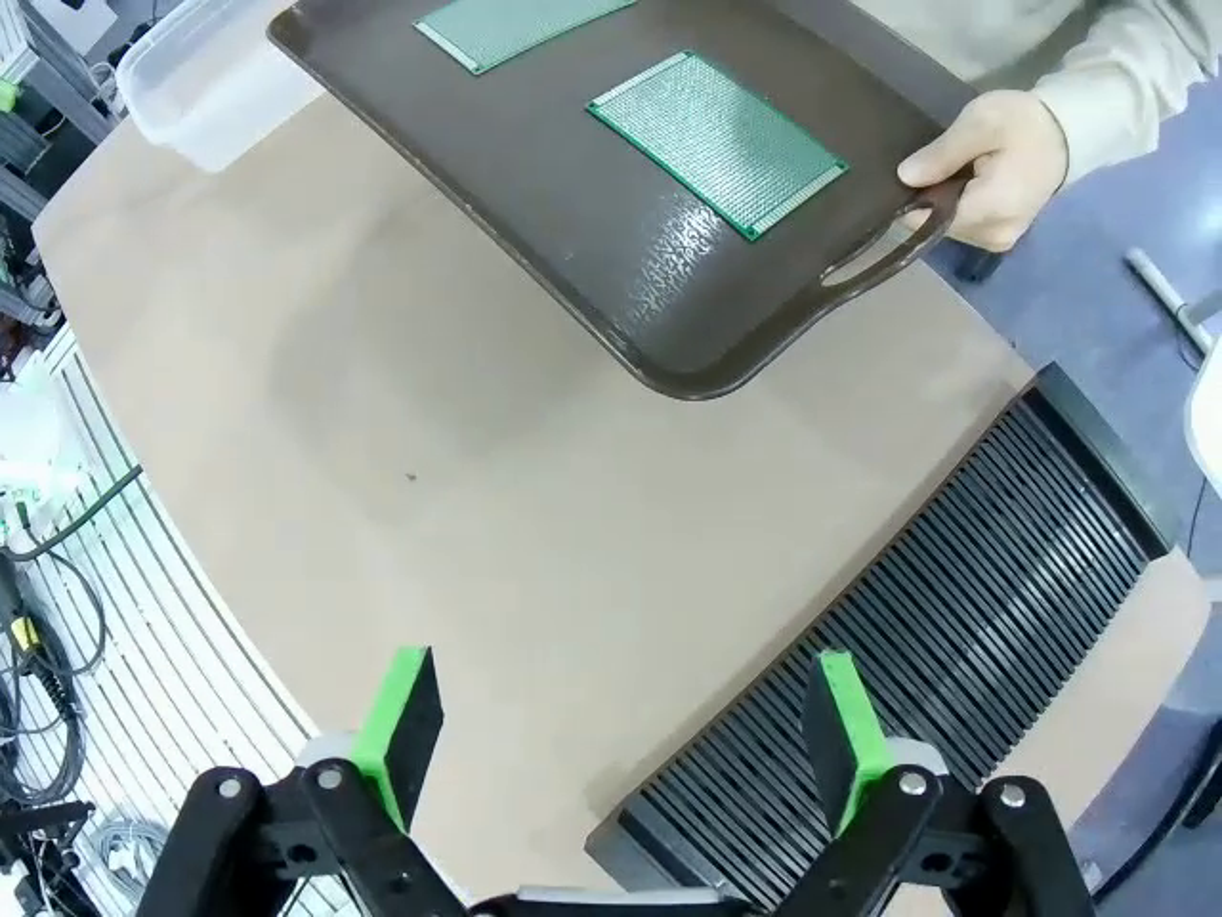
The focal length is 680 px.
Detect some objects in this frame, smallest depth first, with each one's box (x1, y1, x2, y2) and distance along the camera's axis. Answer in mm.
- green circuit board: [588, 52, 848, 241], 315 mm
- black slotted rack: [588, 367, 1174, 907], 433 mm
- clear plastic container: [116, 0, 323, 172], 586 mm
- clear plastic container: [0, 353, 88, 544], 629 mm

